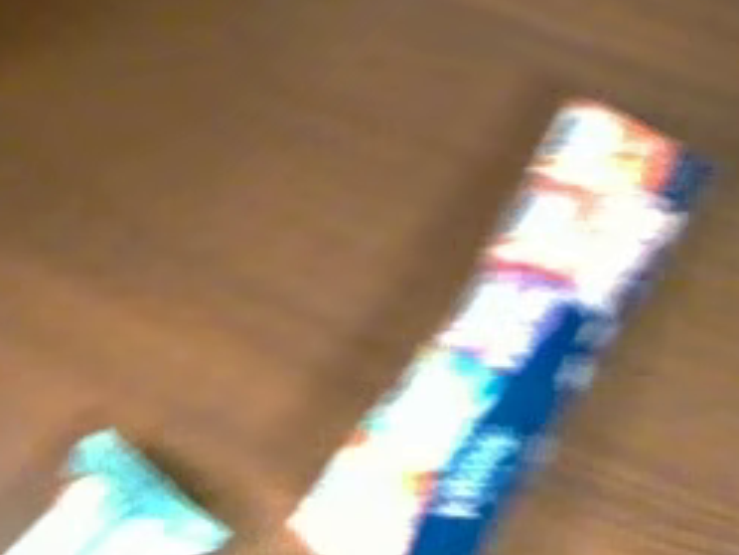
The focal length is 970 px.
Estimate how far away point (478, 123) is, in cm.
59.5
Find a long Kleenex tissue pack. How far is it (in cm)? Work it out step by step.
Location: (397, 511)
Edges: (447, 319), (572, 395)
Apparent size = sqrt((572 - 447)^2 + (395 - 319)^2) = 146 px
Physical size ≈ 6.9 cm
Distance from the camera = focal length * physical size / apparent size = 970 * 6.9 / 146 = 45.8 cm
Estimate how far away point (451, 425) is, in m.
0.439
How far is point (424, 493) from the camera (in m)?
0.427
